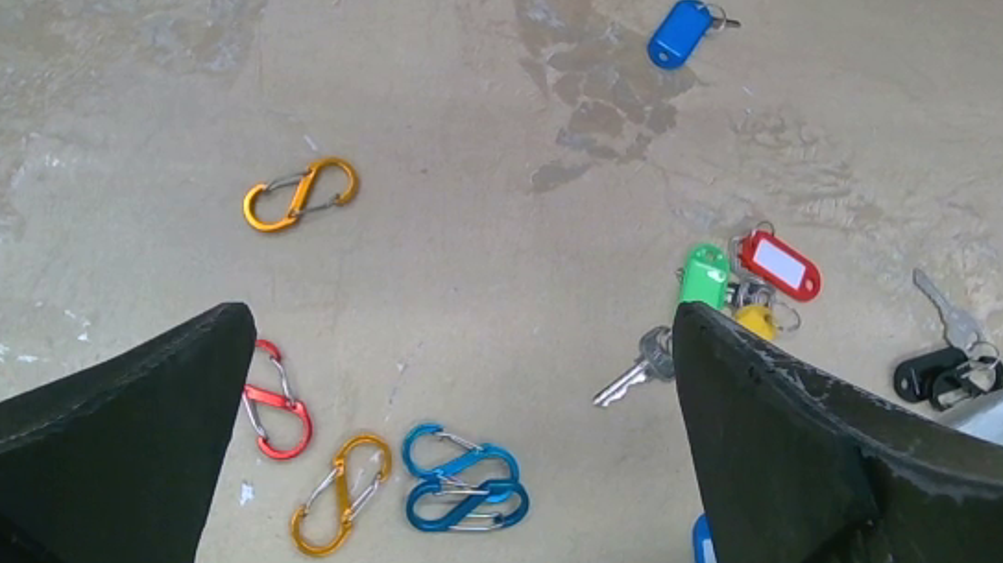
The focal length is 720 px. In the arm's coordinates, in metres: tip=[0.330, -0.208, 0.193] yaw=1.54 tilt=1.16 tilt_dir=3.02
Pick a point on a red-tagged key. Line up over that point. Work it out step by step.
Red-tagged key: pixel (763, 255)
Going straight down, the gripper lands at: (386, 381)
Gap right in the picture ≈ 0.187 m
Gap up in the picture ≈ 0.065 m
Picture right, in the arm's axes = (cos(yaw), sin(yaw)) = (cos(1.54), sin(1.54)) = (0.031, 1.000)
Picture up, in the arm's axes = (-sin(yaw), cos(yaw)) = (-1.000, 0.031)
Move = gap right · picture right + gap up · picture up = 0.187 · (0.031, 1.000) + 0.065 · (-1.000, 0.031) = (-0.059, 0.189) m
Goal = tip + move = (0.330, -0.208) + (-0.059, 0.189) = (0.271, -0.019) m
Length of the move = √((-0.059)² + 0.189²) = 0.198 m
Lined up already (within 0.02 m)? 0.198 ≥ 0.02, so no
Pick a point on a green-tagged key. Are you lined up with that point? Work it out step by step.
Green-tagged key: pixel (706, 266)
Going straight down, the gripper lands at: (386, 381)
Gap right in the picture ≈ 0.154 m
Gap up in the picture ≈ 0.058 m
Picture right, in the arm's axes = (cos(yaw), sin(yaw)) = (cos(1.54), sin(1.54)) = (0.031, 1.000)
Picture up, in the arm's axes = (-sin(yaw), cos(yaw)) = (-1.000, 0.031)
Move = gap right · picture right + gap up · picture up = 0.154 · (0.031, 1.000) + 0.058 · (-1.000, 0.031) = (-0.053, 0.156) m
Goal = tip + move = (0.330, -0.208) + (-0.053, 0.156) = (0.277, -0.052) m
Length of the move = √((-0.053)² + 0.156²) = 0.165 m
Lined up (within 0.02 m)? 0.165 ≥ 0.02, so no
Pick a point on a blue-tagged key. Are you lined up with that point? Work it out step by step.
Blue-tagged key: pixel (689, 21)
Going straight down, the gripper lands at: (386, 381)
Gap right in the picture ≈ 0.153 m
Gap up in the picture ≈ 0.193 m
Picture right, in the arm's axes = (cos(yaw), sin(yaw)) = (cos(1.54), sin(1.54)) = (0.031, 1.000)
Picture up, in the arm's axes = (-sin(yaw), cos(yaw)) = (-1.000, 0.031)
Move = gap right · picture right + gap up · picture up = 0.153 · (0.031, 1.000) + 0.193 · (-1.000, 0.031) = (-0.188, 0.159) m
Goal = tip + move = (0.330, -0.208) + (-0.188, 0.159) = (0.142, -0.049) m
Length of the move = √((-0.188)² + 0.159²) = 0.246 m
Lined up (within 0.02 m)? 0.246 ≥ 0.02, so no
